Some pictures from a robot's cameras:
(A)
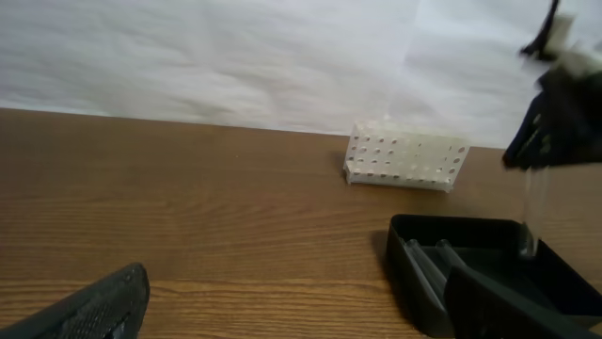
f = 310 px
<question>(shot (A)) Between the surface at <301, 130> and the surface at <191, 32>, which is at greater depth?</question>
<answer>surface at <301, 130></answer>
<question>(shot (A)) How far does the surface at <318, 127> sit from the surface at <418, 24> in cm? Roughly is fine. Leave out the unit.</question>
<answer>27</answer>
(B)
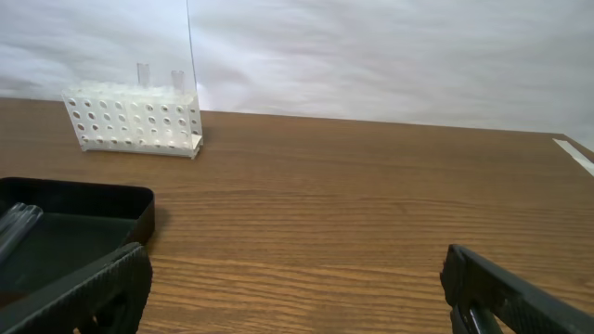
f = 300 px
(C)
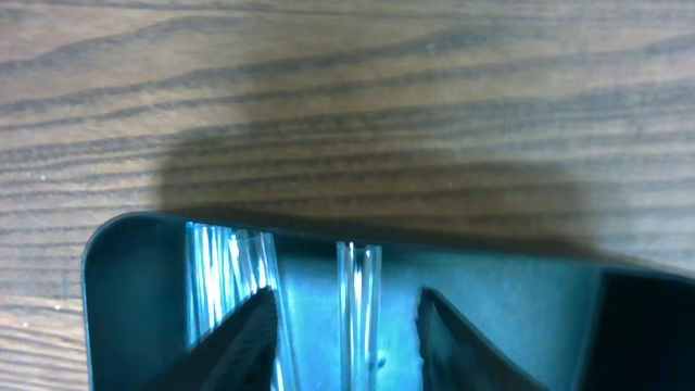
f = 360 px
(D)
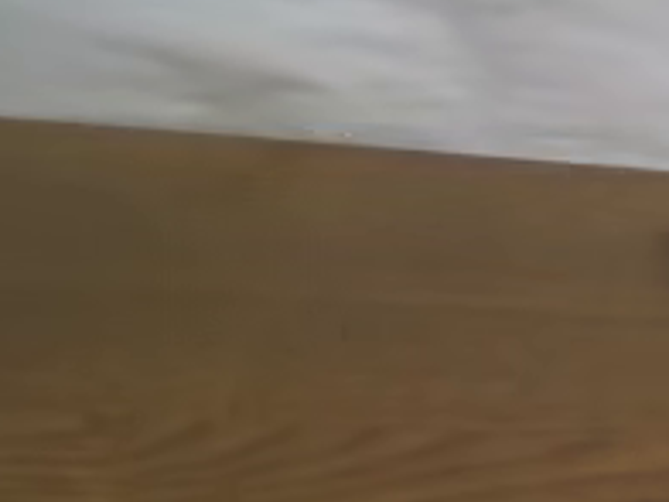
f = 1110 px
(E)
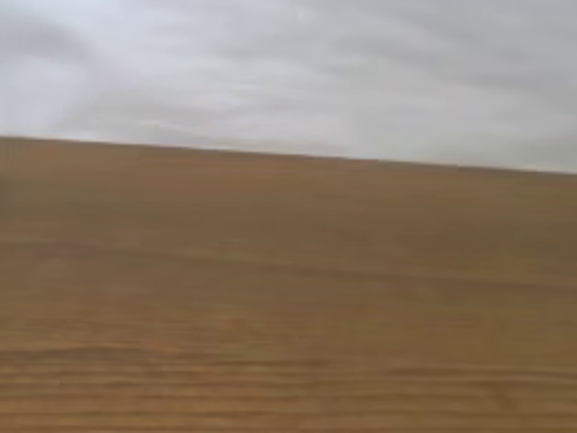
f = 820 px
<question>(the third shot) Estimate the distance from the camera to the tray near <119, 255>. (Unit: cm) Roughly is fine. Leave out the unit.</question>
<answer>12</answer>
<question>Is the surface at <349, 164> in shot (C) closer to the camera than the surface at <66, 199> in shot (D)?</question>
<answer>Yep.</answer>
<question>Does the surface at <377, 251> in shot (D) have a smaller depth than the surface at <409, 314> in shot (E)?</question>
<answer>Nope.</answer>
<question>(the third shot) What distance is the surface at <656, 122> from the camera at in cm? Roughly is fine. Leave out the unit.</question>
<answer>13</answer>
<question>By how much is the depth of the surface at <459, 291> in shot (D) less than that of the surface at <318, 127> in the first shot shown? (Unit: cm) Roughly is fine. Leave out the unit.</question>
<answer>15</answer>
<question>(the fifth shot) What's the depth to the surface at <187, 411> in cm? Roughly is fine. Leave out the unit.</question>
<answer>36</answer>
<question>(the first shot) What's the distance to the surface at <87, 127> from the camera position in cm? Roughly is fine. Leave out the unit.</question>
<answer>53</answer>
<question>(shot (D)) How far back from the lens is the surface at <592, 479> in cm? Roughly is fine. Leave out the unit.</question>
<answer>39</answer>
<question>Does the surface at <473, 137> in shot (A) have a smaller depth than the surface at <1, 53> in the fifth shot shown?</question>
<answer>Nope.</answer>
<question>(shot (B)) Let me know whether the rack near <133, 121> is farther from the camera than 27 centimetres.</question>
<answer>Yep.</answer>
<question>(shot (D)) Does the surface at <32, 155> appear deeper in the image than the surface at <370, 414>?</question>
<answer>Yep.</answer>
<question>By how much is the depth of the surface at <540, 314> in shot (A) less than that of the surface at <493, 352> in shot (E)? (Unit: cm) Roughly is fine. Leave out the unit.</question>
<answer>36</answer>
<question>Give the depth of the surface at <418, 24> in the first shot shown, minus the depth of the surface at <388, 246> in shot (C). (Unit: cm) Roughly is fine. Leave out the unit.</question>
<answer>41</answer>
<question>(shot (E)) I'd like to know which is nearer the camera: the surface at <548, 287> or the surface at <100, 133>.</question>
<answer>surface at <548, 287></answer>
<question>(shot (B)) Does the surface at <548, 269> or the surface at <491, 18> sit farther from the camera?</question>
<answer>surface at <491, 18></answer>
